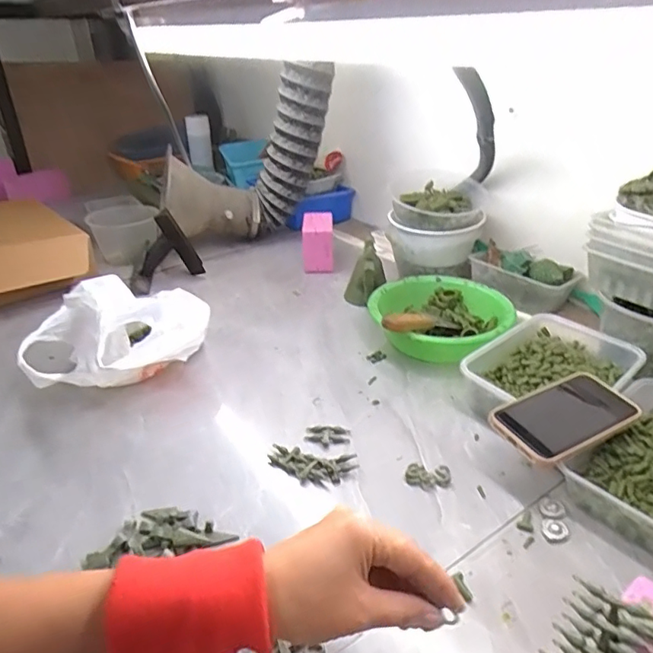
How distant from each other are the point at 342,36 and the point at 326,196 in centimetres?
36.9

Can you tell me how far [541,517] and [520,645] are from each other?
0.131 m

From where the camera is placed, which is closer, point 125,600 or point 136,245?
point 125,600

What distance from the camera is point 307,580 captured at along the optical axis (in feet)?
1.008

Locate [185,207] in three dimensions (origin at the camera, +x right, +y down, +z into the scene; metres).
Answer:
(-0.277, -0.234, 1.038)

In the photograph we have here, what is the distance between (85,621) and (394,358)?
1.729ft

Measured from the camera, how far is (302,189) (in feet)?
3.647

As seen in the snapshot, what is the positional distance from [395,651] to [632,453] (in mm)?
311

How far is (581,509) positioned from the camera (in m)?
0.512

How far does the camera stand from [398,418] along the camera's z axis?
2.072ft

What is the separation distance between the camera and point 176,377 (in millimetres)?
731

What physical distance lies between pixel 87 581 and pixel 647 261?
2.206ft

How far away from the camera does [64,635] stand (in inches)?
11.38

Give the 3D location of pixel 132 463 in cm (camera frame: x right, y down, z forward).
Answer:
(-21.4, 15.2, 58.3)

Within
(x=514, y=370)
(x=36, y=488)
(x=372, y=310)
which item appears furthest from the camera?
(x=372, y=310)

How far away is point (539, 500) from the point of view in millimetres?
521

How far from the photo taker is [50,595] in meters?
0.300

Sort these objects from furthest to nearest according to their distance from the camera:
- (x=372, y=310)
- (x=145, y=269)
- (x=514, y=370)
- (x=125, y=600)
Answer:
1. (x=145, y=269)
2. (x=372, y=310)
3. (x=514, y=370)
4. (x=125, y=600)

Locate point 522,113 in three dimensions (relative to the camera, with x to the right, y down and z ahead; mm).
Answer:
(322, -349, 868)

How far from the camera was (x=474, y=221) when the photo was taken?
0.871 meters

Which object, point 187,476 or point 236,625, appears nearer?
point 236,625

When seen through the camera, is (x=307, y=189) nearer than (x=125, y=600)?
No

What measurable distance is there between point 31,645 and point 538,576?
1.249 feet
